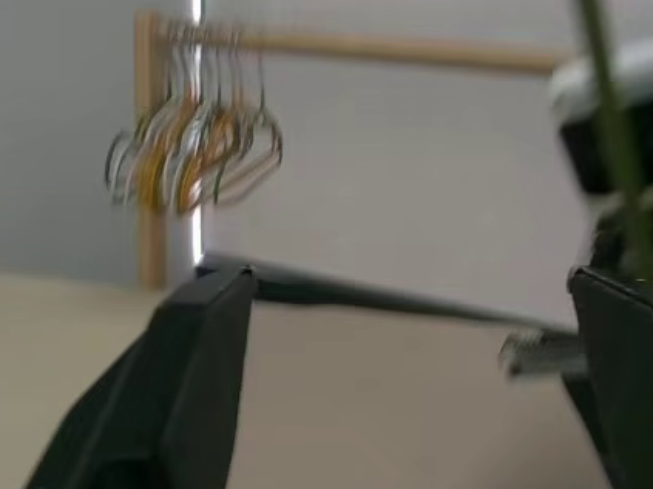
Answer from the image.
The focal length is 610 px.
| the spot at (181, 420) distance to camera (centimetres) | 6.7 |
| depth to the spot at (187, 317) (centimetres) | 7.8 |
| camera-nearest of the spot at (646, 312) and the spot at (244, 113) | spot at (646, 312) |
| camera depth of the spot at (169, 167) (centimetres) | 65.0 |
